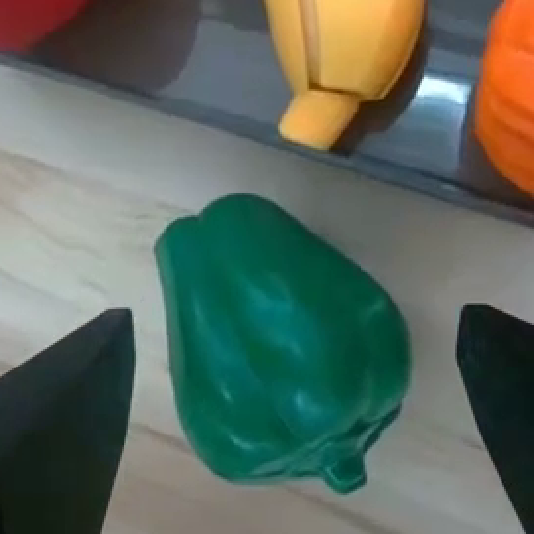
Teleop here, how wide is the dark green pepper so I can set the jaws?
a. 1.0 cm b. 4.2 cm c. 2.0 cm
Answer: b
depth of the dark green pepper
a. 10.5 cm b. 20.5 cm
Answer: a
